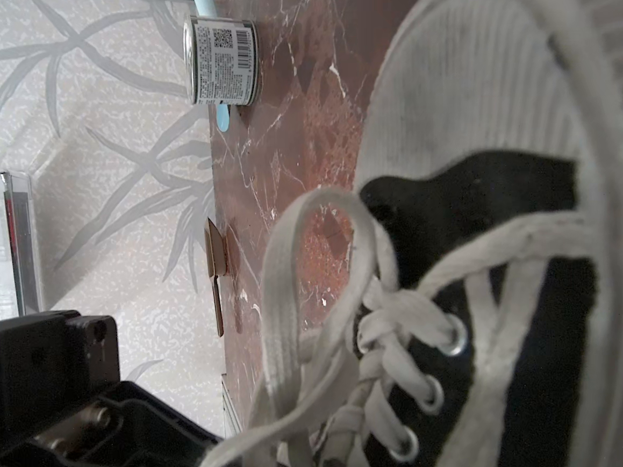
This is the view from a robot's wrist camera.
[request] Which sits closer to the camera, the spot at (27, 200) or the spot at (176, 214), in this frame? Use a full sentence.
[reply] Of the spot at (27, 200) and the spot at (176, 214), nearest the camera position is the spot at (27, 200).
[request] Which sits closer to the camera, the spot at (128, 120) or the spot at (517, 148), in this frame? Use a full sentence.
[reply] Of the spot at (128, 120) and the spot at (517, 148), nearest the camera position is the spot at (517, 148).
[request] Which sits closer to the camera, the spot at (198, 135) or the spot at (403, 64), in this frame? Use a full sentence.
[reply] Of the spot at (198, 135) and the spot at (403, 64), nearest the camera position is the spot at (403, 64).
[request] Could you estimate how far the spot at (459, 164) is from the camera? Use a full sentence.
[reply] The z-distance from the camera to the spot at (459, 164) is 8.9 centimetres.
